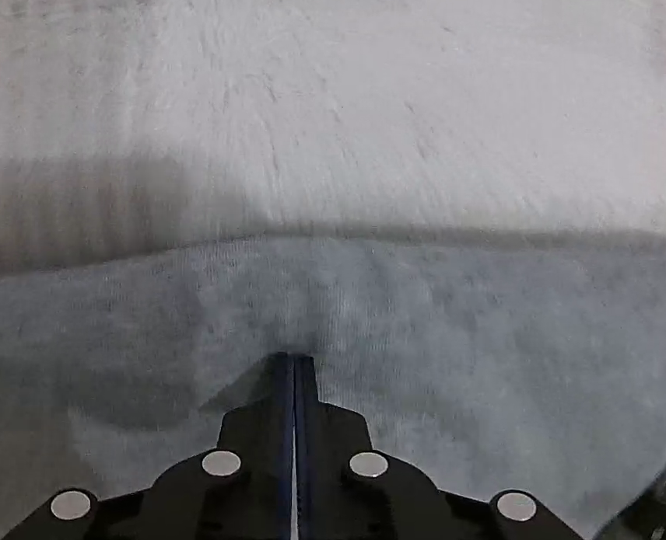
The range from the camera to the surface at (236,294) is 11.7 cm.
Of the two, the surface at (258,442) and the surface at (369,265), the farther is the surface at (369,265).
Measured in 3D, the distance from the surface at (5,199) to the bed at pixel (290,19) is 8.9 cm.
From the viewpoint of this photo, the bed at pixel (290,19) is 10.6 cm away.
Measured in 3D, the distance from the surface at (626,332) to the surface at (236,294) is 14.1 cm.
